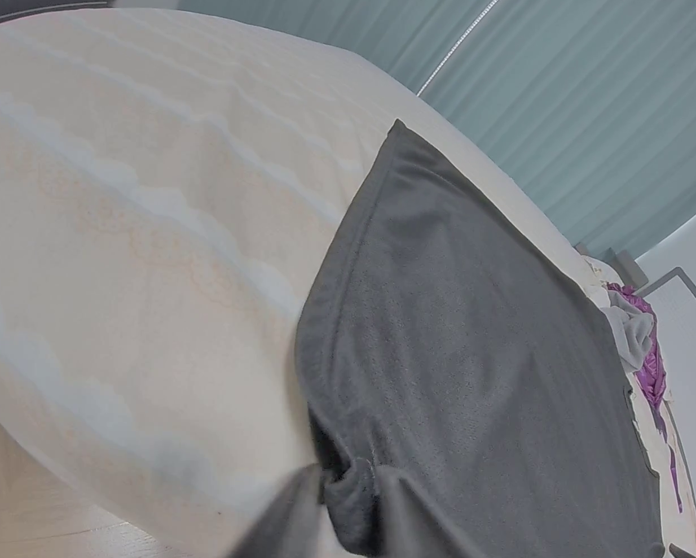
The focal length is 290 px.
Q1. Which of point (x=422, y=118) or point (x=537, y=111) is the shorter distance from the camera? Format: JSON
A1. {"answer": "point (x=422, y=118)"}

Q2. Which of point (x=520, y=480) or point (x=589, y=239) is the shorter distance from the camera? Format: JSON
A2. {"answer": "point (x=520, y=480)"}

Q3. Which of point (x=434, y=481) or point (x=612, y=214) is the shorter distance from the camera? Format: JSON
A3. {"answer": "point (x=434, y=481)"}

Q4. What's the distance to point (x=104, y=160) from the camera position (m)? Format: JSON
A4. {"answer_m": 0.109}

